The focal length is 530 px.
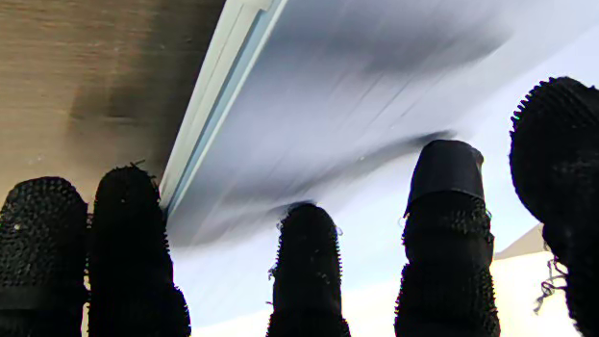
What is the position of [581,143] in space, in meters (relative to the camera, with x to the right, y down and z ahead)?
(0.039, -0.004, 0.074)

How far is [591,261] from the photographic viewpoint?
64 millimetres

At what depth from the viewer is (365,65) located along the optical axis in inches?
3.98

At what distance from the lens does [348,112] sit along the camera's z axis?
0.114 meters

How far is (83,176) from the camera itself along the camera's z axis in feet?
0.550

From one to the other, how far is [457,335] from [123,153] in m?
0.105

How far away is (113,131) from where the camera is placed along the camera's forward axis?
5.80 inches

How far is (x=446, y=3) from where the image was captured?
93 mm

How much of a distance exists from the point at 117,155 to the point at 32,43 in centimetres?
5.8

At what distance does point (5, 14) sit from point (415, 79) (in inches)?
3.31

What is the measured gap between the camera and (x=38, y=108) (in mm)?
128

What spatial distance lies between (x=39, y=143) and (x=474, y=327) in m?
0.120

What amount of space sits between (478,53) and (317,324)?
0.073 metres

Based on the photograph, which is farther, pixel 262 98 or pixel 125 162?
pixel 125 162

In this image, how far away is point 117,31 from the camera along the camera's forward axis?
11.0cm

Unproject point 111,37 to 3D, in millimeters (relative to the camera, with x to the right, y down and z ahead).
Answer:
(-41, -29, 111)

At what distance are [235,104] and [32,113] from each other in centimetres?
6.2

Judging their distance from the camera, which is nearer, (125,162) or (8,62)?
(8,62)

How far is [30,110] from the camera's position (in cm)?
12.8

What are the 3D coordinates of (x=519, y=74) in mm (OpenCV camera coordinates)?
(54, -23, 128)

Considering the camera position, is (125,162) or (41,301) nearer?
(41,301)
